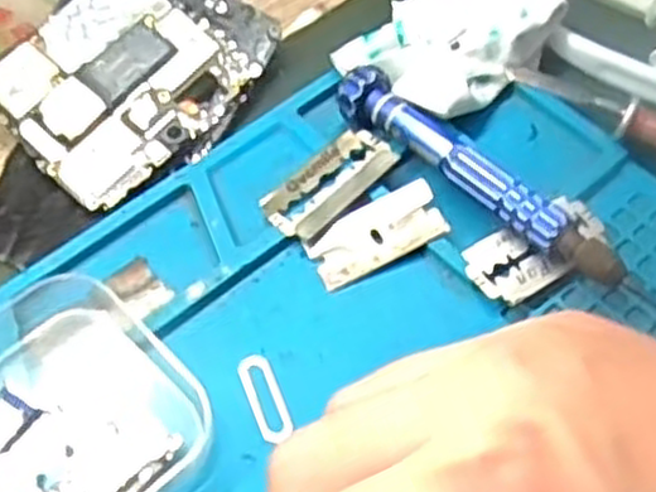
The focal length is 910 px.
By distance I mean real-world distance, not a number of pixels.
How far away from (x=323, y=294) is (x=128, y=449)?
67 millimetres

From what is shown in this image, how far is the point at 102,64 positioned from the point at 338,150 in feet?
0.253

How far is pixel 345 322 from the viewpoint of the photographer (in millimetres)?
252

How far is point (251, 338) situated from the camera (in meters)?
0.250

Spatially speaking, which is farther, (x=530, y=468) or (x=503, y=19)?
(x=503, y=19)

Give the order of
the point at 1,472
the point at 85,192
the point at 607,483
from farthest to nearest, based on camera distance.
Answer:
the point at 85,192 > the point at 1,472 > the point at 607,483

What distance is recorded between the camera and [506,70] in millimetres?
294

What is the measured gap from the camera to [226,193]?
0.900ft

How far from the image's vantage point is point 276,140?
285 mm

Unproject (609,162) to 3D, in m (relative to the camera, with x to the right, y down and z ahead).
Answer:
(0.086, -0.026, 0.275)

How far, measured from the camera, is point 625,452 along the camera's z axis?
0.150 meters

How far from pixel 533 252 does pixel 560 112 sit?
56mm

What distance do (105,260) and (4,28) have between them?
0.109m

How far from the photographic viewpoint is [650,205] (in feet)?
0.879

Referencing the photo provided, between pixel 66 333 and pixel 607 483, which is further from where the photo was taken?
pixel 66 333

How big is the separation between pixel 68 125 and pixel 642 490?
202 millimetres

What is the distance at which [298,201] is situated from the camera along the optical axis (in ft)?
0.884

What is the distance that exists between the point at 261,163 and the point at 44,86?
0.069 metres

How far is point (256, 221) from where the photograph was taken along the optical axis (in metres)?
0.268

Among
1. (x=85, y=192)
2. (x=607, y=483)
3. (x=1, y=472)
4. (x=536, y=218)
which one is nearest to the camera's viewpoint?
(x=607, y=483)

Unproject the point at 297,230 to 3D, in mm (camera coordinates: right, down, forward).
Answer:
(-9, -4, 264)

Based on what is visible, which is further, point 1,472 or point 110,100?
point 110,100

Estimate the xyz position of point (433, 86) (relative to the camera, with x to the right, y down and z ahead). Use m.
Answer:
(0.032, -0.049, 0.279)
